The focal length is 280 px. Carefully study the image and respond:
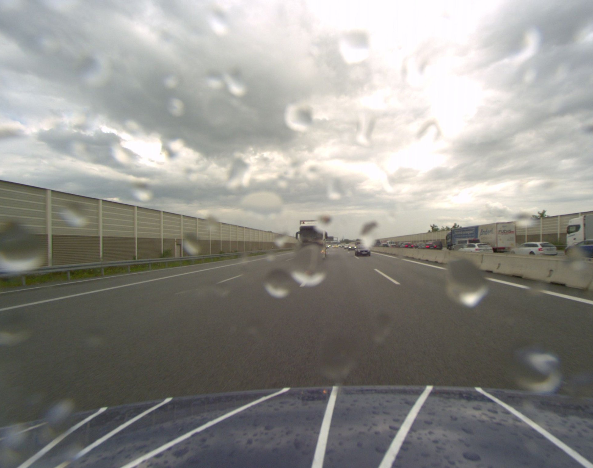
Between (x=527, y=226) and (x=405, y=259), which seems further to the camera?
(x=527, y=226)

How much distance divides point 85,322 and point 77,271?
1707 centimetres

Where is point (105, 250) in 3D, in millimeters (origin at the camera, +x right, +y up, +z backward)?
(-15360, -1420, -25511)

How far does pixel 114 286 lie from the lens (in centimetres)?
1376

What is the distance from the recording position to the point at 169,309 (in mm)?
8004

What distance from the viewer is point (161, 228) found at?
108 ft

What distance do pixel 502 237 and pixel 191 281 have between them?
3586cm

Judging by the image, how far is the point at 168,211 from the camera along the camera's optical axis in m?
34.3

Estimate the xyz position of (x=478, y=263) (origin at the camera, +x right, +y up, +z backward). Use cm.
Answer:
(935, -150, -1297)

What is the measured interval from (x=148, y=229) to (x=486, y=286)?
1220 inches

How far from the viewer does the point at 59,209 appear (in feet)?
72.4

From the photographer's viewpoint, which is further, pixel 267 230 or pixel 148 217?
pixel 267 230

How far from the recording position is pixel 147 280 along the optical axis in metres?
15.5

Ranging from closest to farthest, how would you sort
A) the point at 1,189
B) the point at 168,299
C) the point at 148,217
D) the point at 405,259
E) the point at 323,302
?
the point at 323,302 < the point at 168,299 < the point at 1,189 < the point at 405,259 < the point at 148,217

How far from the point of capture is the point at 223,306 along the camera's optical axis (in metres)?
7.94

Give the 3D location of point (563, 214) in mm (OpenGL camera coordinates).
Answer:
(44099, 3291, -39912)

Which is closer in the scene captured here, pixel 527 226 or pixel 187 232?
pixel 187 232

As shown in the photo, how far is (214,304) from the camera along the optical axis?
838 centimetres

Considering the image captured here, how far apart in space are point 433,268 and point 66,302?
16.6 meters

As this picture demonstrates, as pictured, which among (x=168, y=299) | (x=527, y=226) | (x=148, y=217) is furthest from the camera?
(x=527, y=226)

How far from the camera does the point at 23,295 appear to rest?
39.1ft

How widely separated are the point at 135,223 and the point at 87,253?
587cm

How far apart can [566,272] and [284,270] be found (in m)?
15.5
